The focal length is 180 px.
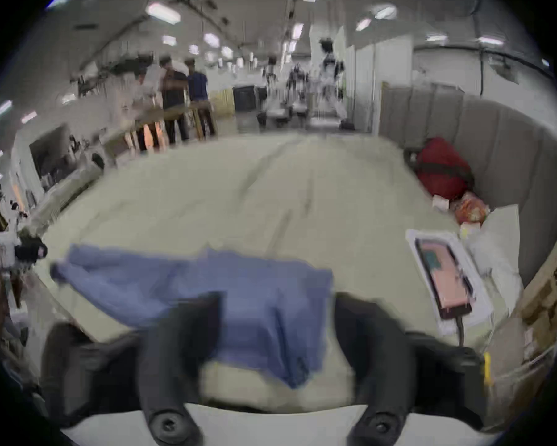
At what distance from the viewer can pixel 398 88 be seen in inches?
22.30

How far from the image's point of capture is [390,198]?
0.40 metres

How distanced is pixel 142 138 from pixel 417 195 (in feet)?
12.12

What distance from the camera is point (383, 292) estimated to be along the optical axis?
8.50 inches

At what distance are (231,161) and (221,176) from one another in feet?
0.51

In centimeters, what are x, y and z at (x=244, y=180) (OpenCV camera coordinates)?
(-10.2, -12.6, 50.7)

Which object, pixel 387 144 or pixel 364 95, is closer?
pixel 387 144

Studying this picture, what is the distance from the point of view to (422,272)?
227 mm

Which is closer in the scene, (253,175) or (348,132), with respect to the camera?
(253,175)

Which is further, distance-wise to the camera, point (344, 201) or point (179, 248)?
point (344, 201)

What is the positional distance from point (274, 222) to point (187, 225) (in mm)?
195

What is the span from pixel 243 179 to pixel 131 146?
3.18m

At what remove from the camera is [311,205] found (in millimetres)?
390

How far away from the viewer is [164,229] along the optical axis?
34.7cm

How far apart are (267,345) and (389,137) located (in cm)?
105.7

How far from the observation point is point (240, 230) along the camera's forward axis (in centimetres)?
33.9

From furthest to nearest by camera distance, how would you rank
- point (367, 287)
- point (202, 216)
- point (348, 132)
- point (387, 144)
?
point (348, 132)
point (387, 144)
point (202, 216)
point (367, 287)

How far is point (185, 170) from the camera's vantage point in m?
0.63

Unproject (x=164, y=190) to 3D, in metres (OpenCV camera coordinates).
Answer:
(-0.383, -0.109, 0.505)

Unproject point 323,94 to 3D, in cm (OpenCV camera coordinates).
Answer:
(62.3, -176.8, 194.3)

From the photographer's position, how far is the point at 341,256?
277 millimetres

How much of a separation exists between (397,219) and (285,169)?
372 millimetres

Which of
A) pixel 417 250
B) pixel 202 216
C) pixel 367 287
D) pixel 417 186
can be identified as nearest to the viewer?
pixel 367 287
